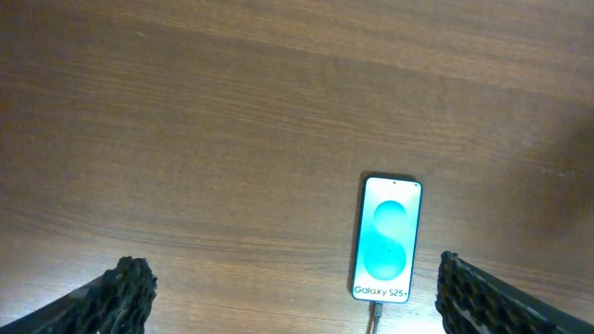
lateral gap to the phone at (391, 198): right by 12 cm
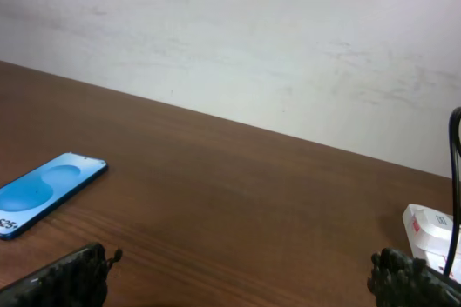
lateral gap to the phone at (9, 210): left by 26 cm
